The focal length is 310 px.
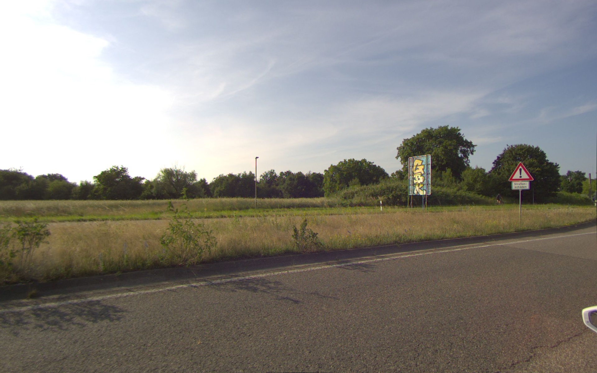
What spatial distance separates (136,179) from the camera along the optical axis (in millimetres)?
74832

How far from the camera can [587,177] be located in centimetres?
7586

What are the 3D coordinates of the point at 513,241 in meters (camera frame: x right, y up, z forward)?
(6.01, -1.44, 8.63)

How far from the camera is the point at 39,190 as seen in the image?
74932mm

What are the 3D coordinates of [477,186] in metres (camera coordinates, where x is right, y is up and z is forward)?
(31.14, 0.33, 54.02)

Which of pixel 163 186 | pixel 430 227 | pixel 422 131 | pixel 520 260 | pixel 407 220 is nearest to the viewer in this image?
pixel 520 260

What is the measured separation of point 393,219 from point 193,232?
6.25 meters

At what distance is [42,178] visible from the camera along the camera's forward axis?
7855 cm

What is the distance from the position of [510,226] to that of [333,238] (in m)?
7.61

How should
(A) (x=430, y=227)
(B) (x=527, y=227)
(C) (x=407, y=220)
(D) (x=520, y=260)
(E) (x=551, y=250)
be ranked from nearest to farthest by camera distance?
1. (D) (x=520, y=260)
2. (E) (x=551, y=250)
3. (A) (x=430, y=227)
4. (C) (x=407, y=220)
5. (B) (x=527, y=227)

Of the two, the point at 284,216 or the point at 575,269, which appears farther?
the point at 284,216

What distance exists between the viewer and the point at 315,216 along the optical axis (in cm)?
936

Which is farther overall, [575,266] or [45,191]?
[45,191]

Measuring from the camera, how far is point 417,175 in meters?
31.2

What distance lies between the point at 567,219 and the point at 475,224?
696 centimetres

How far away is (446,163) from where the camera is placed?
62.6 meters

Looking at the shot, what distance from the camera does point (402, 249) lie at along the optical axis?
23.9 feet

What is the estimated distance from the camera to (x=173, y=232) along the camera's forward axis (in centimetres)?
540

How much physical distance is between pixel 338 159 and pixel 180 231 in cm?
7477

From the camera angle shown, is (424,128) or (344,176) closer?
(424,128)

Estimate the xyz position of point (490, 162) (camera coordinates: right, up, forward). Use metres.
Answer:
(38.21, 5.18, 61.57)

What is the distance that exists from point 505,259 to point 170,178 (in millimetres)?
72644

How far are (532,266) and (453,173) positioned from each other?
64204mm
